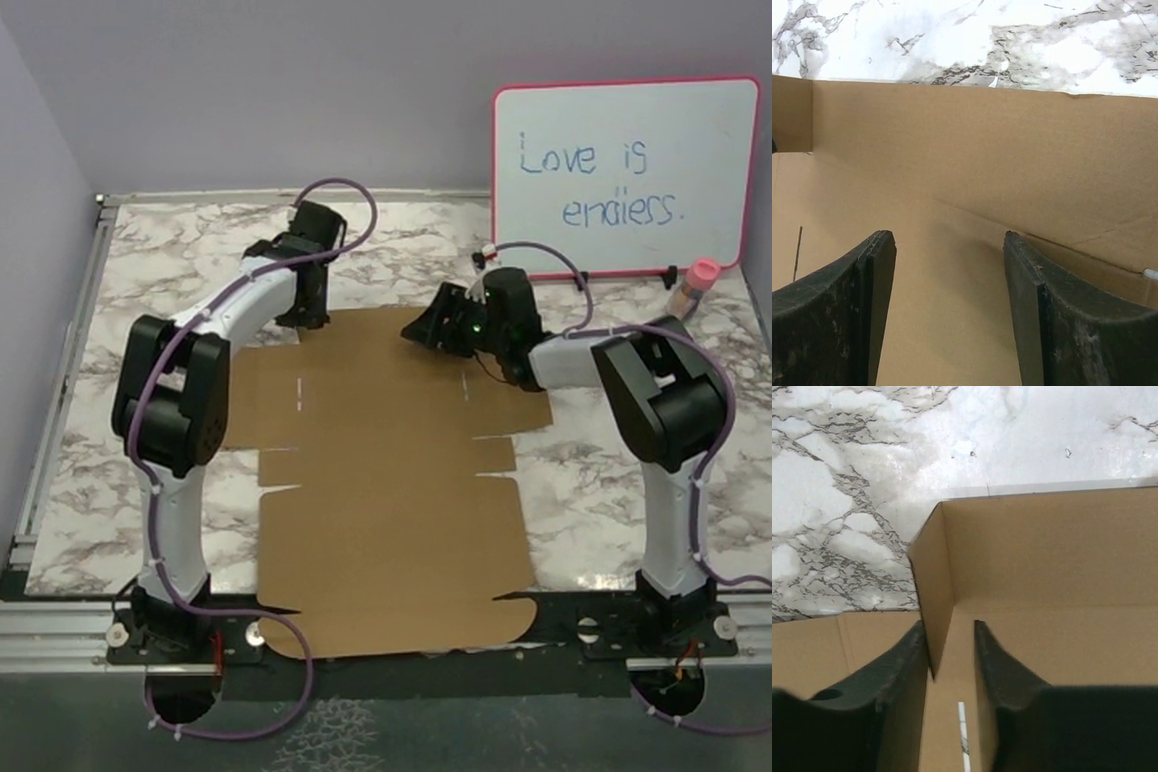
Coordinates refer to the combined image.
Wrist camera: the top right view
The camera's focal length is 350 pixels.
**Are the gripper fingertips closer than 0.027 m to the cardboard located at [1020, 153]? Answer yes or no.**
no

